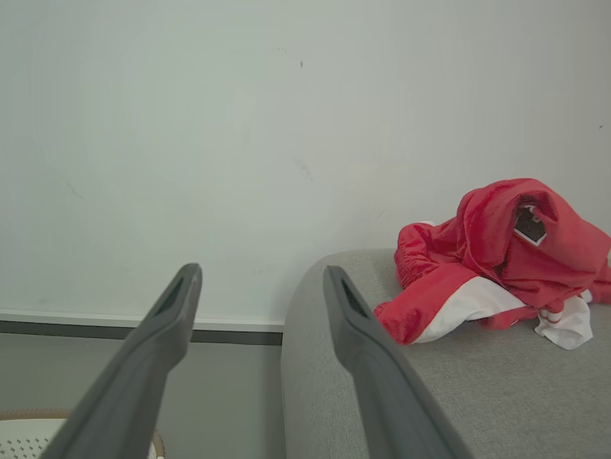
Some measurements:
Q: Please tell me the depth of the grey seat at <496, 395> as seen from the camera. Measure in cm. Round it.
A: About 26cm.
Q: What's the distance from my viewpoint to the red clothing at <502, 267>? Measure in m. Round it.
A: About 0.31m.
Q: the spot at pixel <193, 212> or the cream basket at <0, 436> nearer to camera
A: The cream basket at <0, 436>.
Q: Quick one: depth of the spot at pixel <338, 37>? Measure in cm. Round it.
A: About 50cm.
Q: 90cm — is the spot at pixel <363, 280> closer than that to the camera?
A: Yes.
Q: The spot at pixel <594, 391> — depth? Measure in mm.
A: About 260mm.
